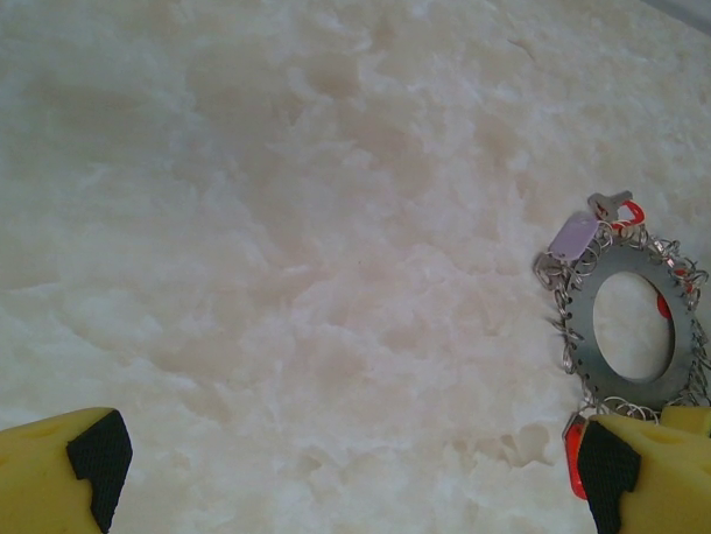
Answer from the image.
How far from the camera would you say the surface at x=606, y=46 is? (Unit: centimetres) It's about 42.1 cm away.
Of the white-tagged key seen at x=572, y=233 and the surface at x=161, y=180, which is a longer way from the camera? The white-tagged key seen at x=572, y=233 is more distant.
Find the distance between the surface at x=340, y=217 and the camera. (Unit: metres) It's 0.286 m away.
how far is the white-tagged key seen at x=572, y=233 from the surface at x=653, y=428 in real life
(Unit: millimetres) About 300 mm apart.
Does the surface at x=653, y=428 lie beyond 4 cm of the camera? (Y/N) Y
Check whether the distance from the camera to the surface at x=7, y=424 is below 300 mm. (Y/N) Y
